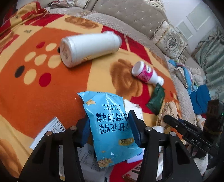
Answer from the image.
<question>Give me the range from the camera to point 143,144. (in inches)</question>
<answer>About 2.5 in.</answer>
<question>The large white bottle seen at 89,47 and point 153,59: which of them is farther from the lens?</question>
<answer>Farther: point 153,59</answer>
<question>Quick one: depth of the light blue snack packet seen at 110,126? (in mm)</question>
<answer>Looks like 106 mm.</answer>
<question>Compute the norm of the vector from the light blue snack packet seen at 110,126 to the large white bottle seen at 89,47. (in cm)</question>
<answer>~14.4 cm</answer>
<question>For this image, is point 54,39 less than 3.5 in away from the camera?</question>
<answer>No</answer>
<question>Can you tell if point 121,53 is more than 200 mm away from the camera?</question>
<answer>Yes</answer>
